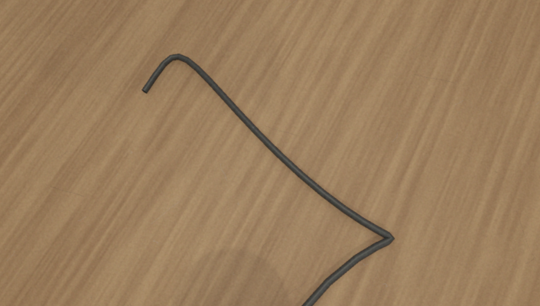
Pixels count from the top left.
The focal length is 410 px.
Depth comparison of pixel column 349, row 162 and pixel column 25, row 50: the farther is pixel column 25, row 50.
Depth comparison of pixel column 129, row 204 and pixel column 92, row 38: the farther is pixel column 92, row 38.
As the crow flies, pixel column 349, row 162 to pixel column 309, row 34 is 5 in.
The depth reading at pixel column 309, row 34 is 15 in.
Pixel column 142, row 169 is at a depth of 14 in.
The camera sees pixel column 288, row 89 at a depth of 15 in.
